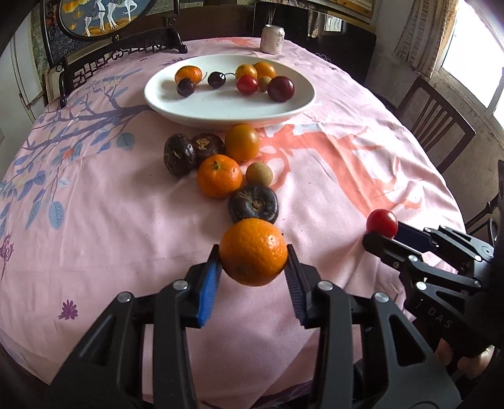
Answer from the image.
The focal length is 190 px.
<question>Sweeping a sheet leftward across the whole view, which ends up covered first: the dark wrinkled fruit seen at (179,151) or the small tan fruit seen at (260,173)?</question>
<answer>the small tan fruit</answer>
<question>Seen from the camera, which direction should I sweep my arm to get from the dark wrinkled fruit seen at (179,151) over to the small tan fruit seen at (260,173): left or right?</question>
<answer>right</answer>
